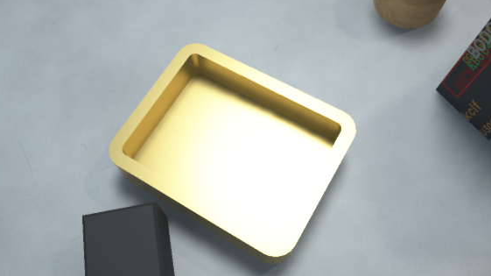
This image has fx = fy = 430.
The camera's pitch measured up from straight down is 24°.
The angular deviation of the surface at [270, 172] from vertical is 90°.
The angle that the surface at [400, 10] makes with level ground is 90°.
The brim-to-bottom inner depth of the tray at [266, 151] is 18 millimetres.
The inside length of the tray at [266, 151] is 82 millimetres.
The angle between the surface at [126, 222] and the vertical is 90°.
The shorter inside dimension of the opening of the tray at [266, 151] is 62 millimetres.
